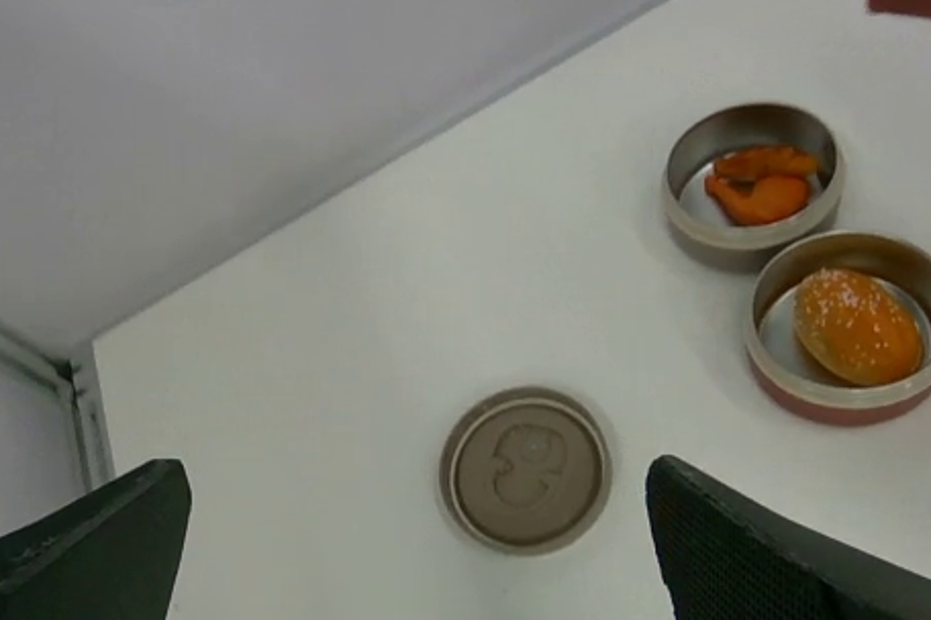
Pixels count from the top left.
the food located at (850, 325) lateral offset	25.6 centimeters right.
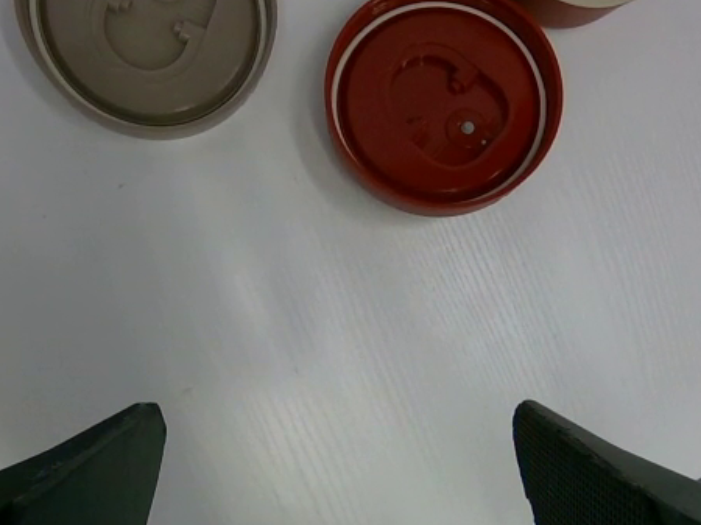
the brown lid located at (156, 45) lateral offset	8.5 centimeters left.
